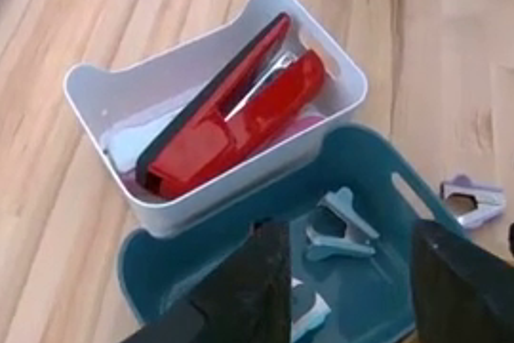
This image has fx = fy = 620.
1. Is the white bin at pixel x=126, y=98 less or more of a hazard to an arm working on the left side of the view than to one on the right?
more
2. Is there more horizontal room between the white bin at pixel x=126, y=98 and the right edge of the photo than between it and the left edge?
yes
